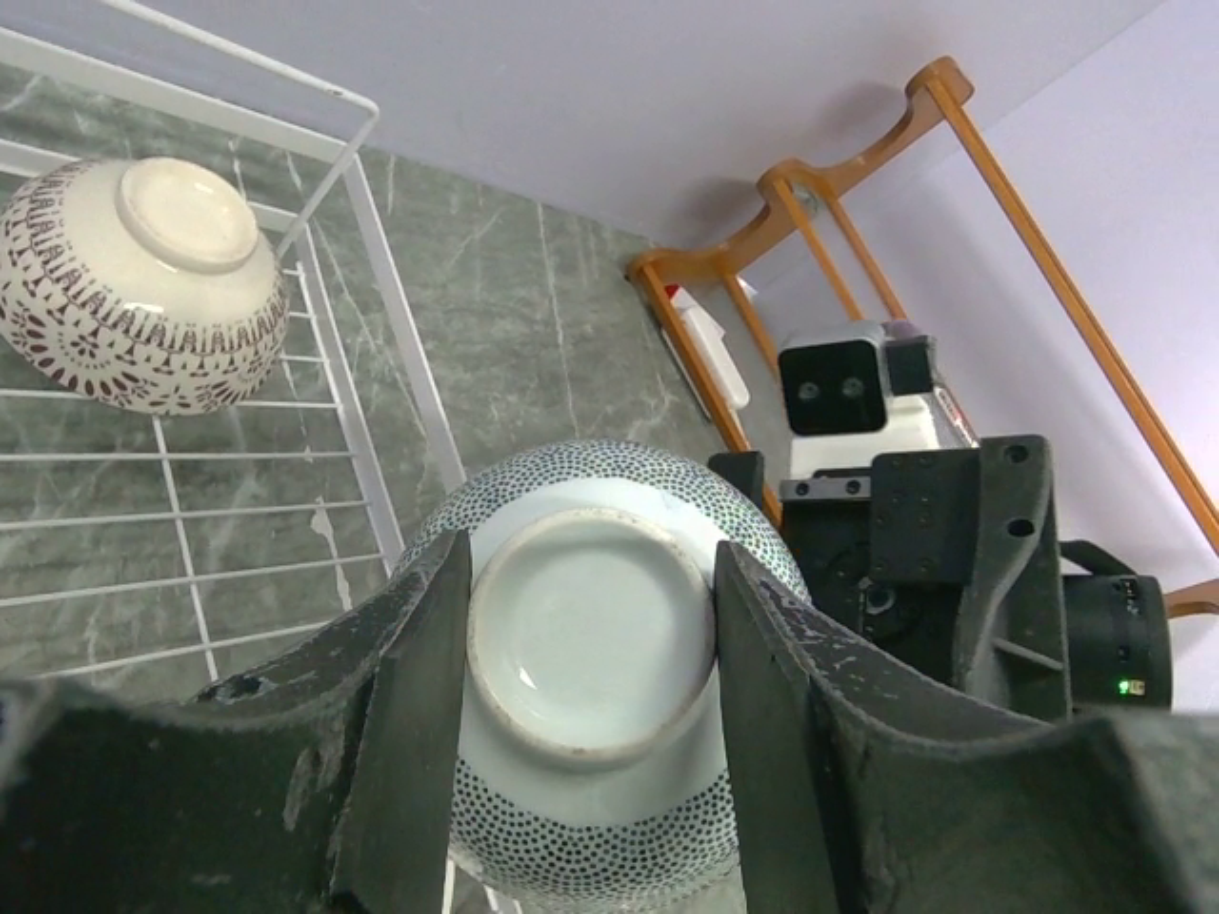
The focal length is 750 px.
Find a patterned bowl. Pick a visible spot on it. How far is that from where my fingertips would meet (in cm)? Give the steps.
Where the fingertips would meet: pixel (614, 556), depth ≈ 14.9 cm
Patterned bowl: pixel (141, 286), depth ≈ 26.7 cm
Ahead = object depth - fingertip depth = 26.7 - 14.9 = 11.8 cm
Right of the fingertips ≈ -17.0 cm
Down from the fingertips ≈ -8.2 cm
Total distance = √(ahead² + right² + down²) = √(11.8² + (-17.0)² + (-8.2)²) = 22.3 cm
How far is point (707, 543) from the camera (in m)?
0.157
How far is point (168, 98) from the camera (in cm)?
29.5
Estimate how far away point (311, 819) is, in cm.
6.0
